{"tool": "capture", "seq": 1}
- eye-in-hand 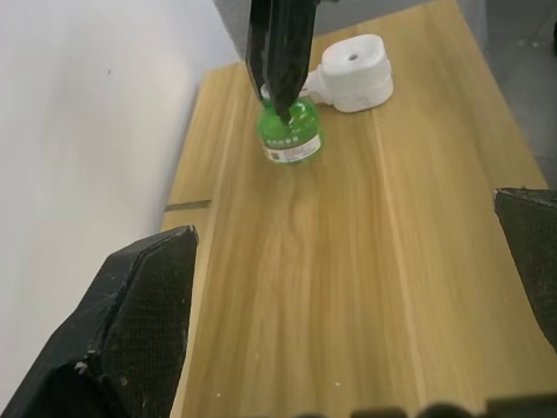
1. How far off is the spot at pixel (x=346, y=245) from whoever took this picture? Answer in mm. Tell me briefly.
Looks like 327mm.
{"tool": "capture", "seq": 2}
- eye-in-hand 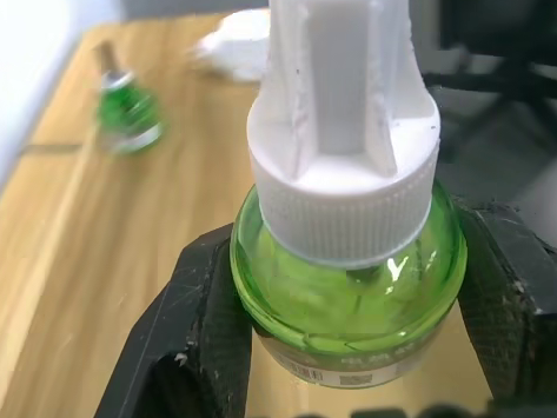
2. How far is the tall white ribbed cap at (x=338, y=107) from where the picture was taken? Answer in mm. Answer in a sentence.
The camera is 60mm from the tall white ribbed cap at (x=338, y=107).
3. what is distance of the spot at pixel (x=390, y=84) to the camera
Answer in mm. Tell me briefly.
Looks like 61mm.
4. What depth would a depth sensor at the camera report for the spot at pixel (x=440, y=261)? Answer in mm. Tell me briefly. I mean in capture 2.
75mm.
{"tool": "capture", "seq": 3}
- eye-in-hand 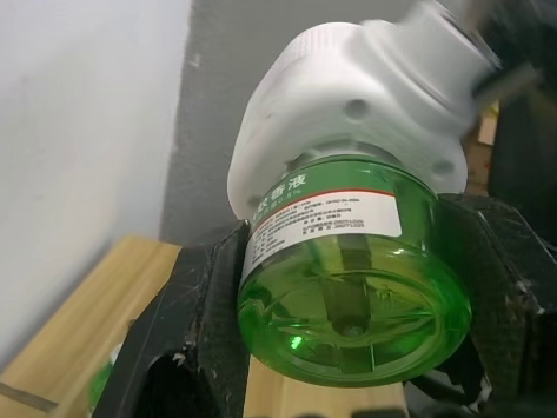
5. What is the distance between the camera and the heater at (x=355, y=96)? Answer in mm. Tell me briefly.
Somewhere near 102mm.
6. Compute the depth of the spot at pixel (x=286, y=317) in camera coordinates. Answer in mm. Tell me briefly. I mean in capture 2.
74mm.
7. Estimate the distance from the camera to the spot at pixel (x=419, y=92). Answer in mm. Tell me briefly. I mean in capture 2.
Around 64mm.
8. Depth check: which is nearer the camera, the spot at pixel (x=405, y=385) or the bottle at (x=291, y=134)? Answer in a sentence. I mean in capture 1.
The spot at pixel (x=405, y=385) is nearer the lens.
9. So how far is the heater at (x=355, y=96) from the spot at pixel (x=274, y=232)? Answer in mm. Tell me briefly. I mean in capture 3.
Roughly 38mm in a straight line.
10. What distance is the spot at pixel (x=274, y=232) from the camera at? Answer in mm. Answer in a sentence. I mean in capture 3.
That's 87mm.
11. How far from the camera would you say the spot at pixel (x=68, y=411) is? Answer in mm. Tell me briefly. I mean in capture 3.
Somewhere near 321mm.
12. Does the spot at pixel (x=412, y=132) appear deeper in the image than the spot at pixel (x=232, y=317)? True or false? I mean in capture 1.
True
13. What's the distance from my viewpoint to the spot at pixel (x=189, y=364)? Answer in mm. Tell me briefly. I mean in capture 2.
64mm, roughly.
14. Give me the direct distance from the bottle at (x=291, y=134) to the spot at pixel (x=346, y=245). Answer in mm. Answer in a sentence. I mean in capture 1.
That's roughly 99mm.
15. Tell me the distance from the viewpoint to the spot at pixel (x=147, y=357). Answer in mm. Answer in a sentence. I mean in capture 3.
I'd estimate 65mm.
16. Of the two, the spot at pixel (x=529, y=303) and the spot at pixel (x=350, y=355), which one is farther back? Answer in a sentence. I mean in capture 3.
The spot at pixel (x=350, y=355) is further away.
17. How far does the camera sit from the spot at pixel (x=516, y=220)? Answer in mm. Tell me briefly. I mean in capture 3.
Depth: 79mm.
